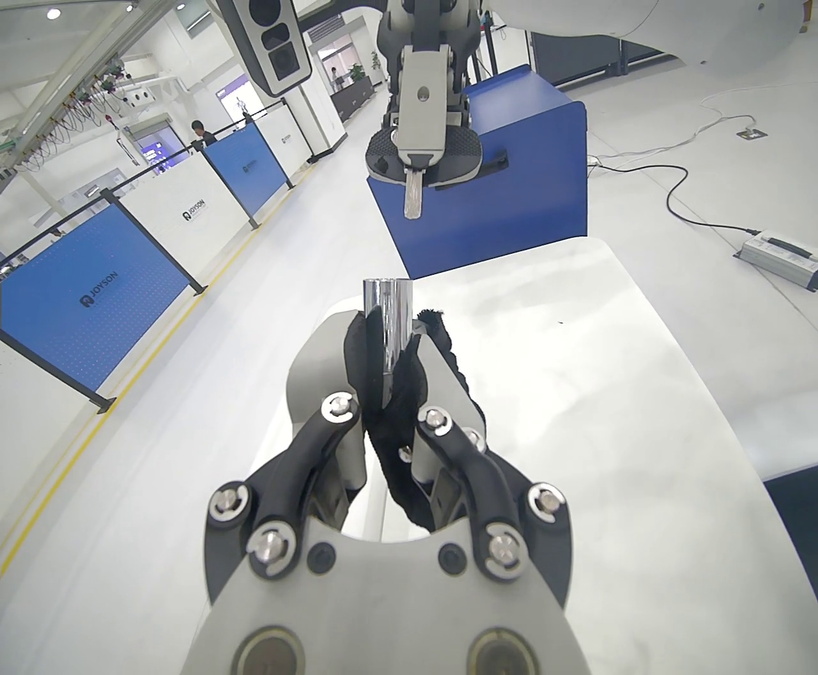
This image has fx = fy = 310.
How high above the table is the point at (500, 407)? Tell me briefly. It's 0 millimeters up.
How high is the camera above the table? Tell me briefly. It's 363 millimeters up.
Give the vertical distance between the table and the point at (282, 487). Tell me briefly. Its height is 309 millimeters.
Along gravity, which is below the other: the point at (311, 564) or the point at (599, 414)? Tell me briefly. The point at (599, 414) is lower.
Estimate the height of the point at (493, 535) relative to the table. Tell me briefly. It's 290 millimeters up.
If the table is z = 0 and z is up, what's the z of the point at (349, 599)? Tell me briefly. It's 302 millimeters up.
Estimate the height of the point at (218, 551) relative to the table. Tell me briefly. It's 310 millimeters up.
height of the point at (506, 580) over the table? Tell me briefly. It's 292 millimeters up.
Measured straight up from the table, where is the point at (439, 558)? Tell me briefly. Its height is 293 millimeters.
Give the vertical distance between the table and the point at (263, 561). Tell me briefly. It's 309 millimeters up.
